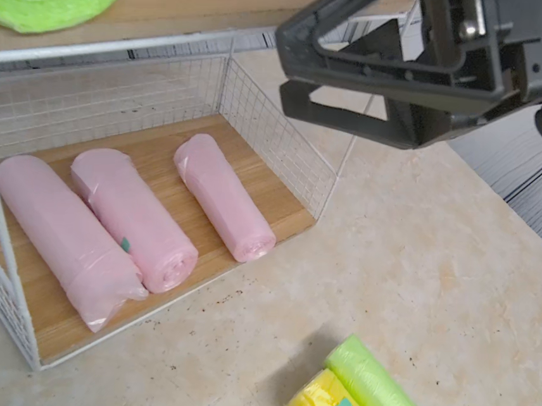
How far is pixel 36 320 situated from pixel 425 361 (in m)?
0.35

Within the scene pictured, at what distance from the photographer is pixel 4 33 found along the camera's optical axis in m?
0.18

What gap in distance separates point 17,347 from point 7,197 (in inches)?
4.27

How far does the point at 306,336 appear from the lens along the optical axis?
1.335 ft

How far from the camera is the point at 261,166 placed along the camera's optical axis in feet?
1.72

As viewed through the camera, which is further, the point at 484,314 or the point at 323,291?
the point at 484,314

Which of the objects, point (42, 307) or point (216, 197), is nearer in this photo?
point (42, 307)

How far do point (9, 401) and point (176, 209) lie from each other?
0.20 m

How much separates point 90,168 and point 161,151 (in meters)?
0.11

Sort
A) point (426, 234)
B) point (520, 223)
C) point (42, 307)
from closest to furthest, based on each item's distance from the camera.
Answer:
point (42, 307), point (426, 234), point (520, 223)

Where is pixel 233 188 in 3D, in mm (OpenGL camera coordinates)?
(-31, 11, -433)

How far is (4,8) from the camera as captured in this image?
0.17m

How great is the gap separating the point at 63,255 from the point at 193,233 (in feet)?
0.39

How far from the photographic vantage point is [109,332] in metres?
0.36

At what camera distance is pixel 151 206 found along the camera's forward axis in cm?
38.8

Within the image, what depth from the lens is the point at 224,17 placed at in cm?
23.1

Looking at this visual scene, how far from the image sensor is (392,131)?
0.22 m

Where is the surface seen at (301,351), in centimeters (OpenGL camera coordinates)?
(3.1, -13.3, -39.6)

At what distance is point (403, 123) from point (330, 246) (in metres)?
0.28

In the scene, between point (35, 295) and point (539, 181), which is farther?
point (539, 181)

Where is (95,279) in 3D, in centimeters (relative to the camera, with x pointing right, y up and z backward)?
(-12.2, -5.4, -33.6)

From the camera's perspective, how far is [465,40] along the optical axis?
0.14 m

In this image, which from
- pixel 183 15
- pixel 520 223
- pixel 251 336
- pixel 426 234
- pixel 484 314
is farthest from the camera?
pixel 520 223
